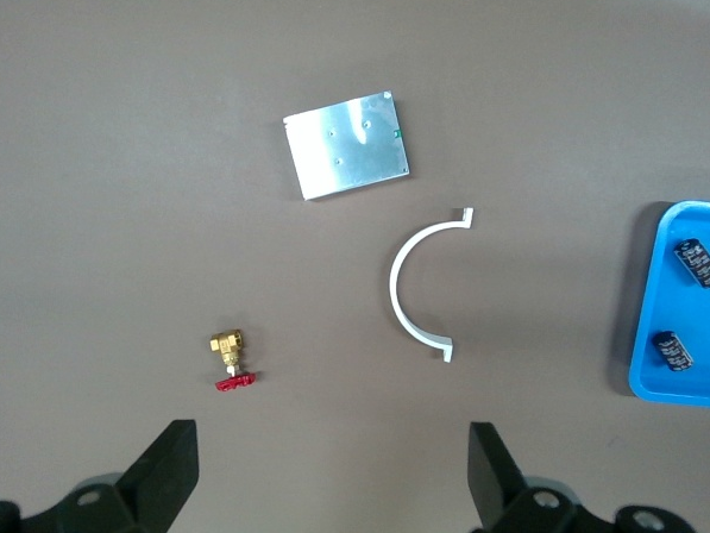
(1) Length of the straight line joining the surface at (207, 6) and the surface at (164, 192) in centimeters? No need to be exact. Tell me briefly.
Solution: Close to 23 cm.
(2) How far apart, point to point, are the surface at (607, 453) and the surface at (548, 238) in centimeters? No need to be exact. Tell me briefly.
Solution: Roughly 32 cm.
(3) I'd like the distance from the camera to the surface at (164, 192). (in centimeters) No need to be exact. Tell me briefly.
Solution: Maybe 60 cm.
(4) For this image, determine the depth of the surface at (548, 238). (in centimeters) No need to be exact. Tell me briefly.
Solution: The camera is 60 cm from the surface at (548, 238).
